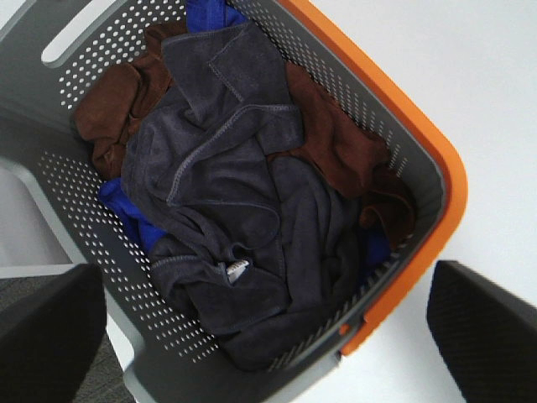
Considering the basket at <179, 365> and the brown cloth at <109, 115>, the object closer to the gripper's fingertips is the basket.
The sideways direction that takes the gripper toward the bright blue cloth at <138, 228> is left.
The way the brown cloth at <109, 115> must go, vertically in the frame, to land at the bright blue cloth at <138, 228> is down.
